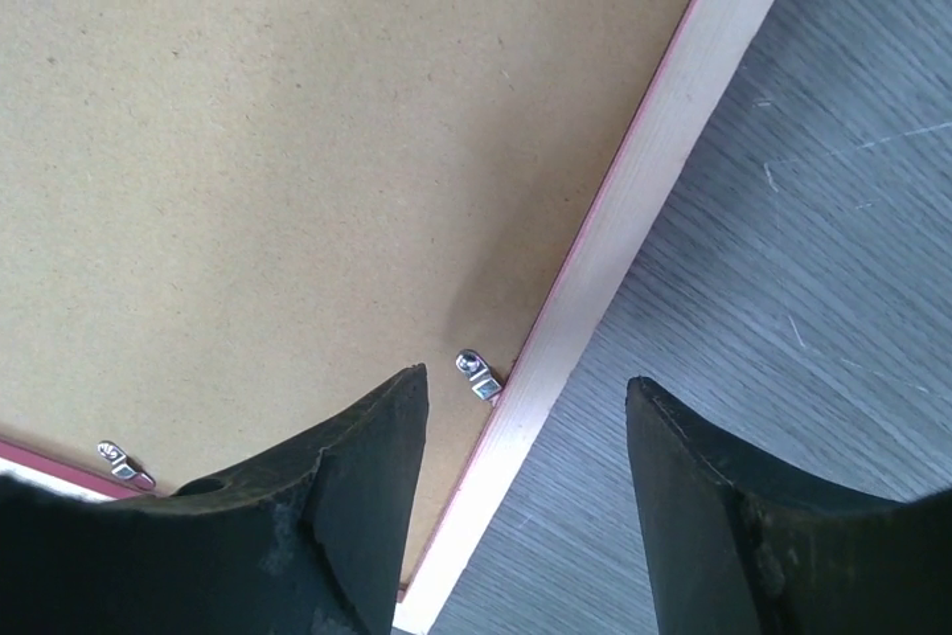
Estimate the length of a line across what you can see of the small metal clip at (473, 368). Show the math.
Physical span ≈ 1.8 cm
Endpoints: (462, 351), (495, 399)
Span in pixels = √((495 − 462)² + (399 − 351)²) = 58 px
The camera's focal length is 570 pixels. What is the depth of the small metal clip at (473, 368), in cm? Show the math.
Distance = focal length × physical span / span in pixels = 570 × 1.8 / 58 = 17.7 cm
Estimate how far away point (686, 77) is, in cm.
12.4
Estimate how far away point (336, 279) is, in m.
0.163
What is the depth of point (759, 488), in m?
0.074
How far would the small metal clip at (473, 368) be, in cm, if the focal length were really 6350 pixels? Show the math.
Distance = focal length × physical span / span in pixels = 6350 × 1.8 / 58 = 197.1 cm
